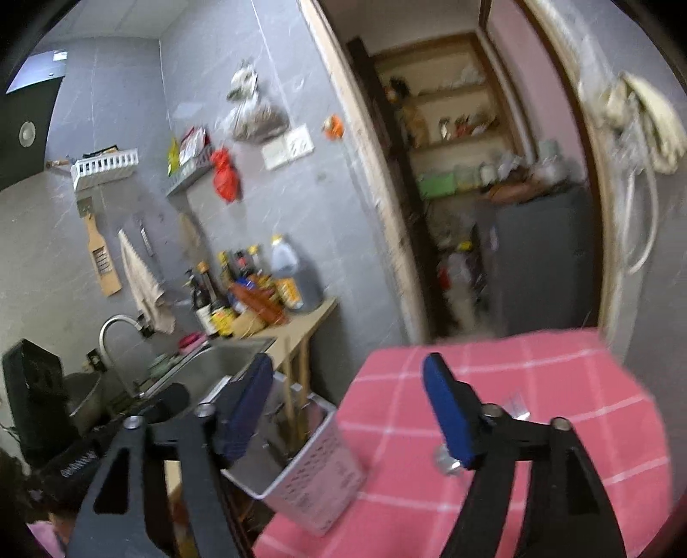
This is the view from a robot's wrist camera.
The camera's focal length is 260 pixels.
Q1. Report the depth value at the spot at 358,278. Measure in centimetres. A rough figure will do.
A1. It's roughly 81 centimetres from the lens.

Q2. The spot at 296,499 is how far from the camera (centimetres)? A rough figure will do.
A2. I'd say 18 centimetres.

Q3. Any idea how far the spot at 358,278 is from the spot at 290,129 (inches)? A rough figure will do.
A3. My estimate is 20 inches.

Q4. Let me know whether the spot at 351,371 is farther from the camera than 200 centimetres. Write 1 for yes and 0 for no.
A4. 0

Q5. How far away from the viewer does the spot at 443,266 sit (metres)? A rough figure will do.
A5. It's roughly 1.58 metres from the lens.

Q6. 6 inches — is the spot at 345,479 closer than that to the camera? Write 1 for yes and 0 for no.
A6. 0

